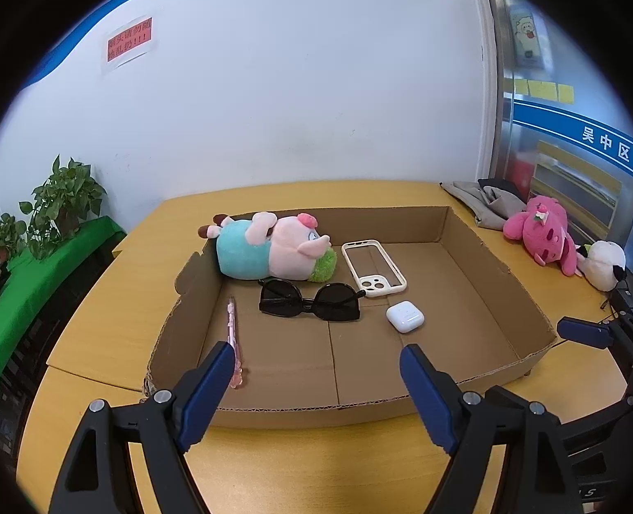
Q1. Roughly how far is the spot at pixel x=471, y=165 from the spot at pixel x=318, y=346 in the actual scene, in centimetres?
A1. 99.7 cm.

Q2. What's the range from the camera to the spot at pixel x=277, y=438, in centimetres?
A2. 19.9 cm.

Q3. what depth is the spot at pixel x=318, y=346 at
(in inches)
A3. 11.5 in.

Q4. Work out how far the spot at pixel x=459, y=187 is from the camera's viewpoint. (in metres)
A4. 0.763 m.

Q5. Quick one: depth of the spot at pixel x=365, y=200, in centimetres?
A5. 70.8 cm.

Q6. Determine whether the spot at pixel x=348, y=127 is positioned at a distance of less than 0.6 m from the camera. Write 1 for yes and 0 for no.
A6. 0

